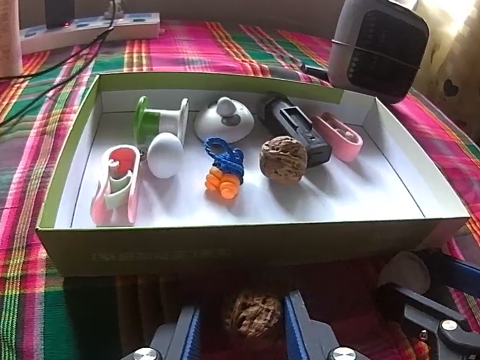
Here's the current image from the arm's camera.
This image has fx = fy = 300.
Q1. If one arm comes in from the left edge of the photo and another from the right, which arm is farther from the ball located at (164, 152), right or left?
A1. right

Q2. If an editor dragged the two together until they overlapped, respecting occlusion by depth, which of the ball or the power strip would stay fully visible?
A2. the ball

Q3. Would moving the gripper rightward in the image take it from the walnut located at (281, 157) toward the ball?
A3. no

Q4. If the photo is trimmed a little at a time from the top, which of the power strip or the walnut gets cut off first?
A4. the power strip

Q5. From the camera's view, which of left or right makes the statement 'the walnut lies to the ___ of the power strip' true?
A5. right

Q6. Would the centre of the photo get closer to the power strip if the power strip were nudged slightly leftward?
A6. no

